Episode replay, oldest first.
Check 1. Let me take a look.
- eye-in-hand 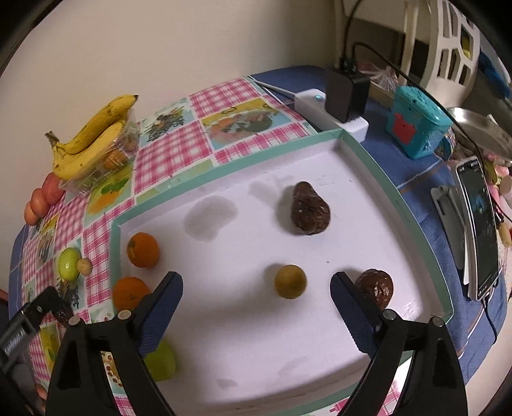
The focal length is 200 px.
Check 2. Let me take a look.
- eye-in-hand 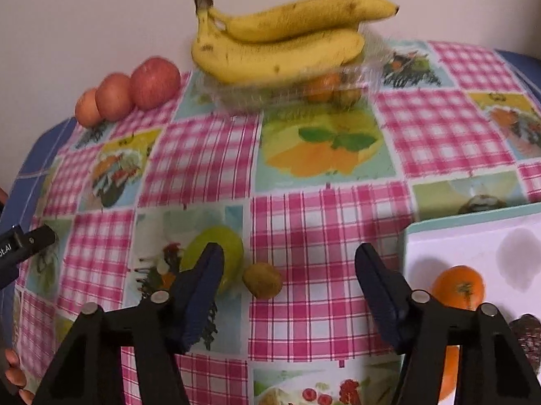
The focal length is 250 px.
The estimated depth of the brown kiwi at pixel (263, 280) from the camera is 14.6 cm.
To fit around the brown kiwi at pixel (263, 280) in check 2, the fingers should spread 2.2 cm.
